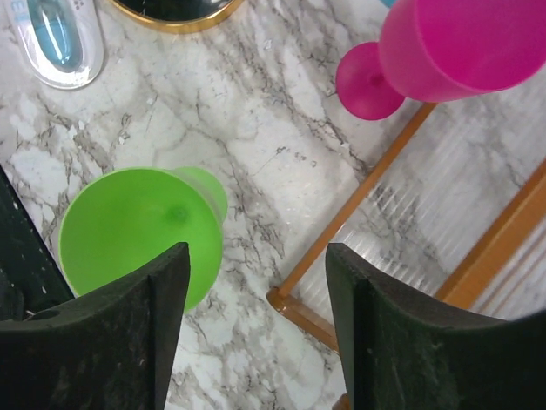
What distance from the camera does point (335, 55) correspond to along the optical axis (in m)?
0.332

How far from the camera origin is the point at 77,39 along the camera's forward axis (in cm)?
30.1

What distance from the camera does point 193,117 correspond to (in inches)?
12.88

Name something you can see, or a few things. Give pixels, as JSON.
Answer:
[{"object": "green glass", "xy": [138, 236]}]

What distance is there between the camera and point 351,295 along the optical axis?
10.7 centimetres

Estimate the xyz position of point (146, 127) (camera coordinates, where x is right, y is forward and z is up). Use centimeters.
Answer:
(-12.0, 32.4, 7.3)

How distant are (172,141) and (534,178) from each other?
286 millimetres

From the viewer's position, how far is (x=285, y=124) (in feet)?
1.103

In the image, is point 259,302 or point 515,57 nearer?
point 515,57

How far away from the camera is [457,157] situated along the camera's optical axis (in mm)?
357

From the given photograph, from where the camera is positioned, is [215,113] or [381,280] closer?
[381,280]

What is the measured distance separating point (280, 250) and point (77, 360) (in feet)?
0.970

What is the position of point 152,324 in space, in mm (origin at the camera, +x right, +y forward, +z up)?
(-36, 101, -35)

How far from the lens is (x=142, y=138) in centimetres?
32.5

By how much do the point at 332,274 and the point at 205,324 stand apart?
0.257 metres

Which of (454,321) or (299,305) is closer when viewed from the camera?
(454,321)

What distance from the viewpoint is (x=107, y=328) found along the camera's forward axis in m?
0.073

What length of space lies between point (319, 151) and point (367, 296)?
263mm
